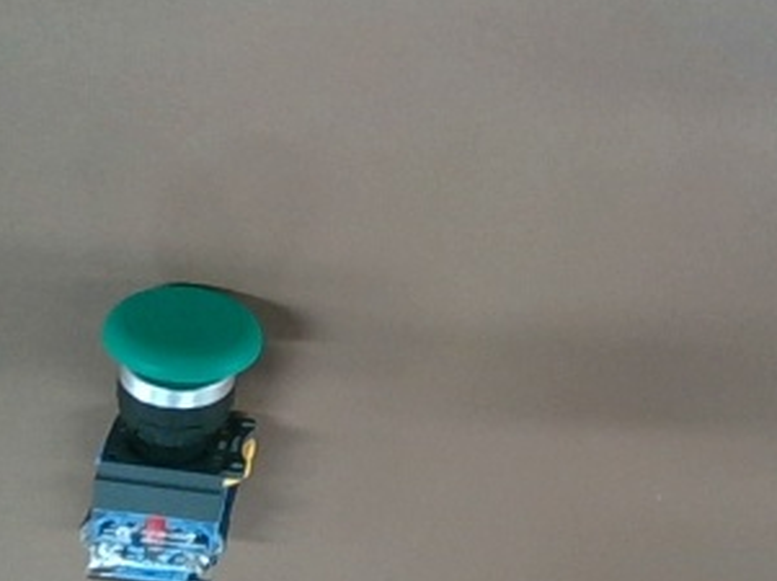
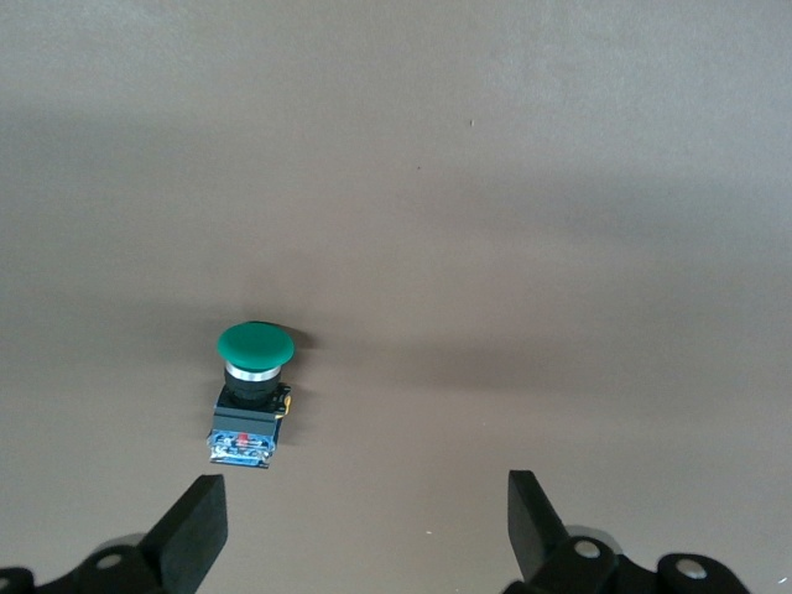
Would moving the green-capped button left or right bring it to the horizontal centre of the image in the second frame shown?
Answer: right
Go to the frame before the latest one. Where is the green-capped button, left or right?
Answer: left
